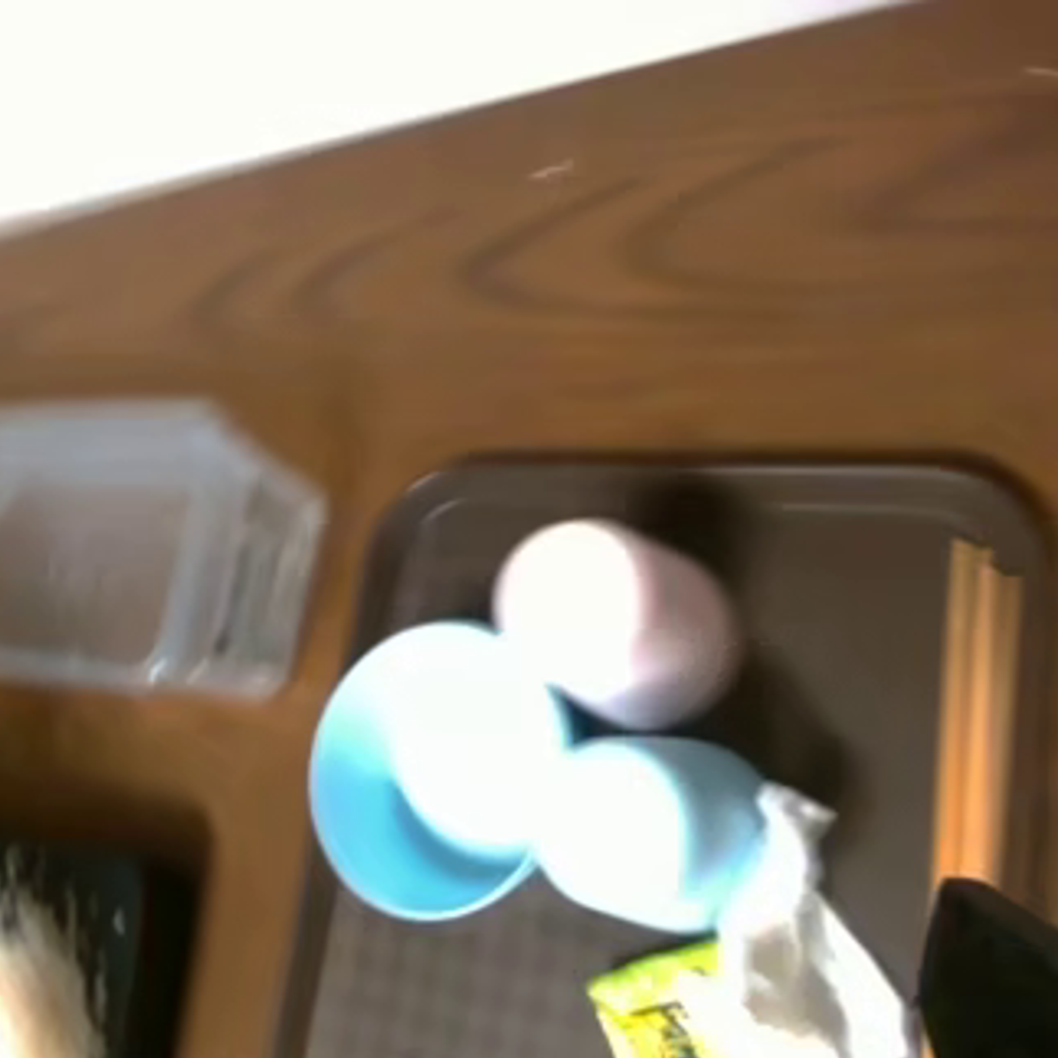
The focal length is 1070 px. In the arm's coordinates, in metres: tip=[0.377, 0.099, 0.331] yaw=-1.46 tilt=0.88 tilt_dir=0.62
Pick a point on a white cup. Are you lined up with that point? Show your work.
White cup: pixel (617, 620)
Spot straight below the gripper: (950, 940)
Gap right in the picture ≈ -0.086 m
Gap up in the picture ≈ 0.106 m
Picture right, in the arm's axes = (cos(yaw), sin(yaw)) = (cos(-1.46), sin(-1.46)) = (0.111, -0.994)
Picture up, in the arm's axes = (-sin(yaw), cos(yaw)) = (0.994, 0.111)
Move = gap right · picture right + gap up · picture up = -0.086 · (0.111, -0.994) + 0.106 · (0.994, 0.111) = (0.096, 0.097) m
Goal = tip + move = (0.377, 0.099) + (0.096, 0.097) = (0.473, 0.196) m
Distance to move = √(0.096² + 0.097²) = 0.136 m
Lined up (within 0.02 m)? 0.136 ≥ 0.02, so no
